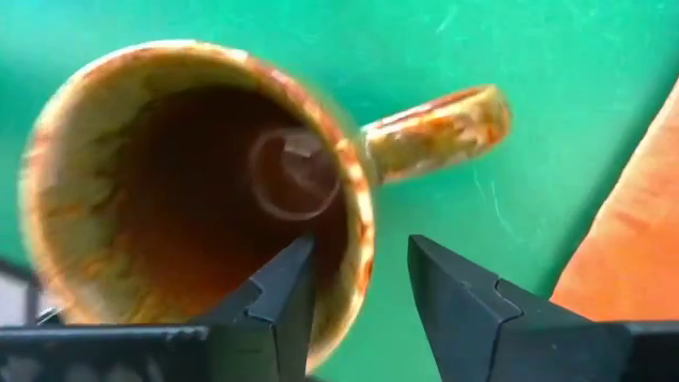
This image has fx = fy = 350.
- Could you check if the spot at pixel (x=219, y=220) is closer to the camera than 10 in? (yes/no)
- yes
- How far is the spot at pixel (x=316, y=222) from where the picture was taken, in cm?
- 18.2 cm
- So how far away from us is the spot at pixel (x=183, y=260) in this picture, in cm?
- 14.2 cm
